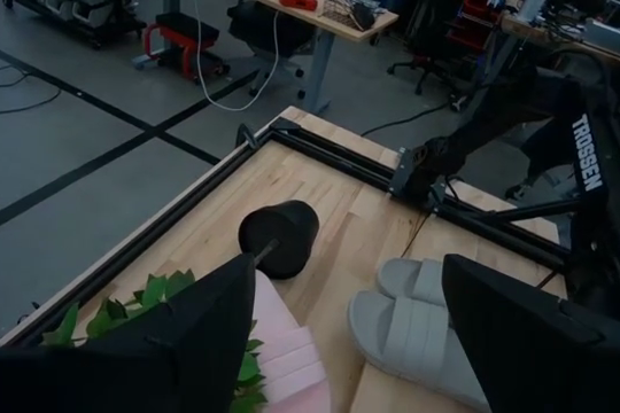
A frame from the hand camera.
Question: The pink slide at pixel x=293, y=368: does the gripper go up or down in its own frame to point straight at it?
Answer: The gripper should go down.

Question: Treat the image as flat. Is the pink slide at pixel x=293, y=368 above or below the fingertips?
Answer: The pink slide at pixel x=293, y=368 appears below the fingertips in the image.

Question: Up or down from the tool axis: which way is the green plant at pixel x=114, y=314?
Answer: You'd move down.

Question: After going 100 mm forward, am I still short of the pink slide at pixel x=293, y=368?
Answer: yep

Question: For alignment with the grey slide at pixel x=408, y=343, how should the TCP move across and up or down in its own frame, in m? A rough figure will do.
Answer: Go 0.10 m to the right and 0.27 m down.

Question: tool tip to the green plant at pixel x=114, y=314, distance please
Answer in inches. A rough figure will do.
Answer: 14 in, roughly.

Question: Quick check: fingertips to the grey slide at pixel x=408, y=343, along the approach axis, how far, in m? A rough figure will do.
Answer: 0.29 m or so.

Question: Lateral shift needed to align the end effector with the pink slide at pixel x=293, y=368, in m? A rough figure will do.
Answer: Roughly 0.04 m to the left.

